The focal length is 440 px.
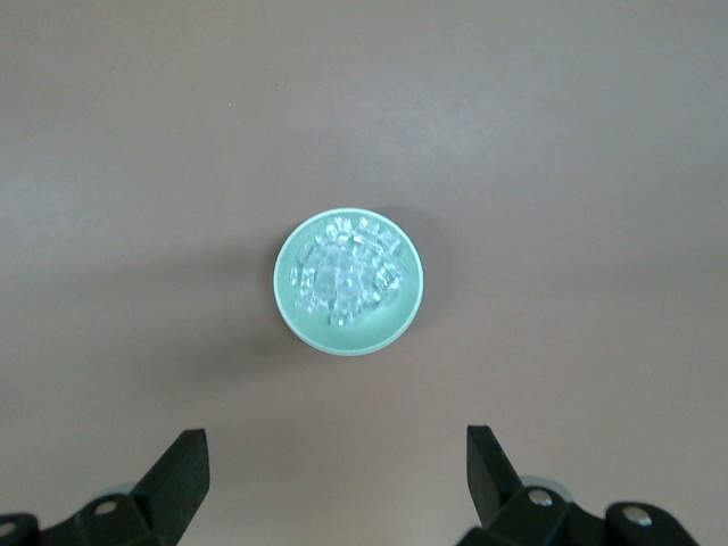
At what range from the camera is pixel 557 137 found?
0.425 metres

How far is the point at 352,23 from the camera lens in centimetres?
40.1

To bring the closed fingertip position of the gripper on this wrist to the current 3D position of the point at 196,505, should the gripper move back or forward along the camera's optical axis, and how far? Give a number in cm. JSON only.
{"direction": "back", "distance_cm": 2.9}

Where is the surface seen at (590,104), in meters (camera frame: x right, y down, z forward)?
(0.216, -0.164, 0.420)

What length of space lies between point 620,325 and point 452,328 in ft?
0.592

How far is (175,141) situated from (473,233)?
0.993 feet

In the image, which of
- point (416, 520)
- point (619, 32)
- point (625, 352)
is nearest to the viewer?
point (619, 32)

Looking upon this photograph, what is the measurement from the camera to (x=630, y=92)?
1.373 ft

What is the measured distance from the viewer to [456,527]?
0.507 metres

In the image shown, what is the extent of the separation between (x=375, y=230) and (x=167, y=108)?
0.227 meters

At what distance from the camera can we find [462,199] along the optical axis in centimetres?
43.5

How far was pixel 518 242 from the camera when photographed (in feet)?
1.456

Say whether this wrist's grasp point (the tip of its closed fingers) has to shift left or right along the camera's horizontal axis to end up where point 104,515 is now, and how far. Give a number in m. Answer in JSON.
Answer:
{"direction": "left", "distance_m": 0.049}

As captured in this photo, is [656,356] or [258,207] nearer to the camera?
[258,207]

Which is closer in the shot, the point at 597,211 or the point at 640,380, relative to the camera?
the point at 597,211

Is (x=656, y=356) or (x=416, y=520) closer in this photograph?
(x=656, y=356)

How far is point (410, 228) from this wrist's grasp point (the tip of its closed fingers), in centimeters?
30.0

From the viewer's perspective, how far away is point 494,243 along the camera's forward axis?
17.47 inches

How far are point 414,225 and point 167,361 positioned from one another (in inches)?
11.48

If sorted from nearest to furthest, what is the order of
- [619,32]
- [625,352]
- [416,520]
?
[619,32]
[625,352]
[416,520]

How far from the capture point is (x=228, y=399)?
1.536ft

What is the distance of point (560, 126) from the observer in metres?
0.423

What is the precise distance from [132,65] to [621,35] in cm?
45.7

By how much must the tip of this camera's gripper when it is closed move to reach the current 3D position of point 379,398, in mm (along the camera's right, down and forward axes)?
(25, 73, 309)

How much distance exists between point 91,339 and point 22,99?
9.36 inches

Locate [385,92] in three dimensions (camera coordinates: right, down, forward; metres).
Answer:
(0.017, -0.172, 0.413)

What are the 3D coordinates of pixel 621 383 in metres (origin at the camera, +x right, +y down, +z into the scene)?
(0.279, 0.119, 0.477)
